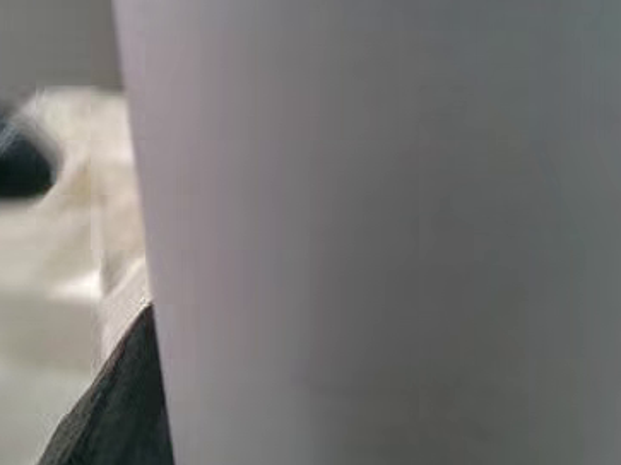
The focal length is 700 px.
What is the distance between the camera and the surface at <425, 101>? About 4.6 cm.
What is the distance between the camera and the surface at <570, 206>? About 4.9 cm.
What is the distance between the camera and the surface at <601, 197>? About 4.9 cm.
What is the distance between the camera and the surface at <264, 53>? About 4.8 cm.
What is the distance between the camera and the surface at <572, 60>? About 4.4 cm.
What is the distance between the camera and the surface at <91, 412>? About 6.4 cm.
